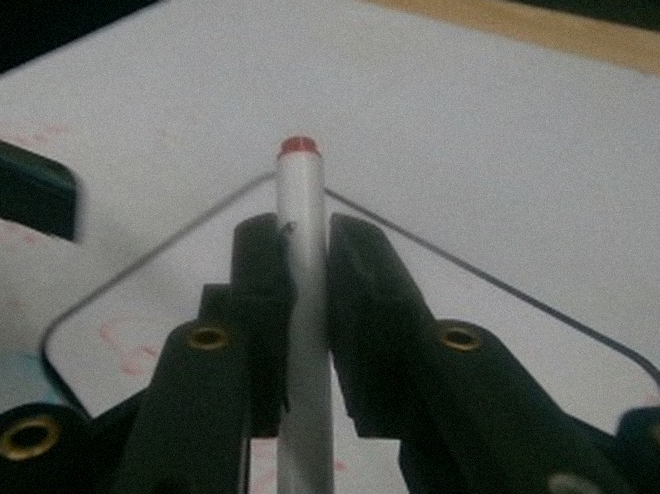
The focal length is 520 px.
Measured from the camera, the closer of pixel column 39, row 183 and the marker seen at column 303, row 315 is the marker seen at column 303, row 315.
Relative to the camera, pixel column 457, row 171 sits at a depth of 288 mm.
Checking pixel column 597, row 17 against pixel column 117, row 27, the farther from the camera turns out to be pixel column 597, row 17.
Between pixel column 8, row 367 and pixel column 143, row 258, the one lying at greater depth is pixel column 143, row 258.
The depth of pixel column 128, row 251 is 255 mm.
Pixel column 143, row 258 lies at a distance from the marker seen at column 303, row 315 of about 181 mm.
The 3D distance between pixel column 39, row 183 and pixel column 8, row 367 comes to 114 mm.
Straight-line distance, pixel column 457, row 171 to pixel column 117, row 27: 347 mm.
